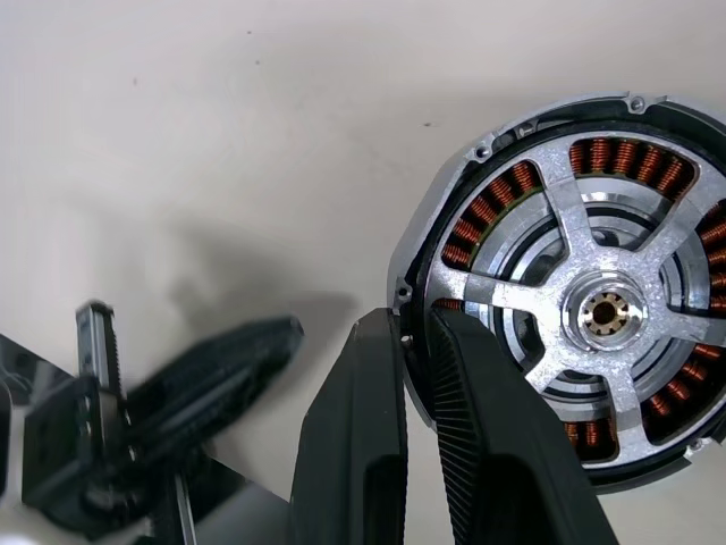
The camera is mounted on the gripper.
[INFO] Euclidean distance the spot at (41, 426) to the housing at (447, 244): 153 mm
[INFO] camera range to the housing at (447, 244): 98 mm
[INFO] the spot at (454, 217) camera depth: 96 mm
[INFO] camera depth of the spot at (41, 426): 153 mm
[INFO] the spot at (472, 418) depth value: 63 mm
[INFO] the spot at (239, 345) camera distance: 165 mm
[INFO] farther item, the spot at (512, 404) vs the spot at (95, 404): the spot at (95, 404)
